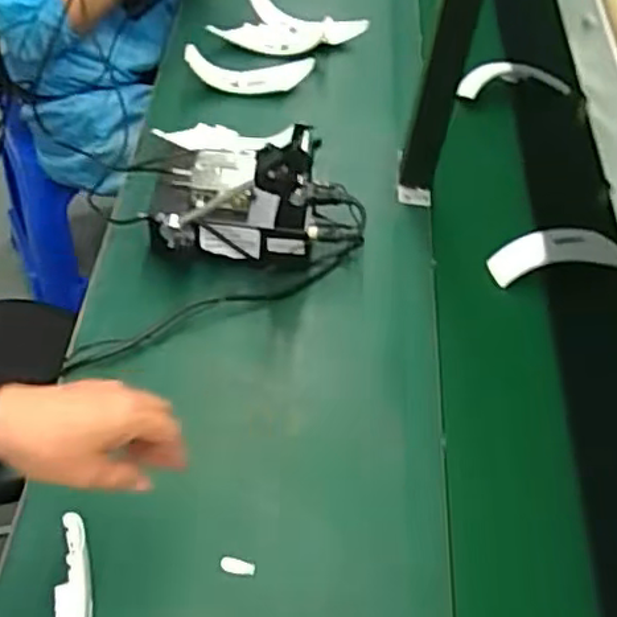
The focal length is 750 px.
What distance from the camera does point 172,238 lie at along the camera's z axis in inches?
31.81

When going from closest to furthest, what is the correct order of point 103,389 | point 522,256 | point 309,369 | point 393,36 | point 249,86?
1. point 103,389
2. point 309,369
3. point 522,256
4. point 249,86
5. point 393,36

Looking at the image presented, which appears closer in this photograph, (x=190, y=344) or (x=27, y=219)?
(x=190, y=344)

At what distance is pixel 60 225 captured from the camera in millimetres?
1487

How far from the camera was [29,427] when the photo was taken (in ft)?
1.478

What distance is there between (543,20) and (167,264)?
0.631 metres

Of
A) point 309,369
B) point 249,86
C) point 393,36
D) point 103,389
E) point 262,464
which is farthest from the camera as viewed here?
point 393,36

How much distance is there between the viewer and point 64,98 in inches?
48.33

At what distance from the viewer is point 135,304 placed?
821mm

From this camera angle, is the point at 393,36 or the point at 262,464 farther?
the point at 393,36

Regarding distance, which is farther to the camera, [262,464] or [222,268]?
[222,268]

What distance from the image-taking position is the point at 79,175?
1329 mm

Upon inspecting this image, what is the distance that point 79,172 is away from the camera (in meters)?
1.324

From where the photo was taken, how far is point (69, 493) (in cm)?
66.8

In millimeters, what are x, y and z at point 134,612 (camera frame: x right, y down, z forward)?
(-144, 251, 620)

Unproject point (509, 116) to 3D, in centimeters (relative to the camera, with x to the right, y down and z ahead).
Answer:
(30.7, -29.3, 114.3)

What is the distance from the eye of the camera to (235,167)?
0.856 meters

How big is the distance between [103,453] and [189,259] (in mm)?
413

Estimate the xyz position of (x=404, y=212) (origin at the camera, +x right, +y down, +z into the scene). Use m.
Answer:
(0.123, -0.123, 0.953)

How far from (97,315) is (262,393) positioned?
0.200m

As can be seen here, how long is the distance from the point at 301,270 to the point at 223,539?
33.5 cm

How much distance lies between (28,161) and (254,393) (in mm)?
879

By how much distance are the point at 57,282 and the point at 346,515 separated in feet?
3.617
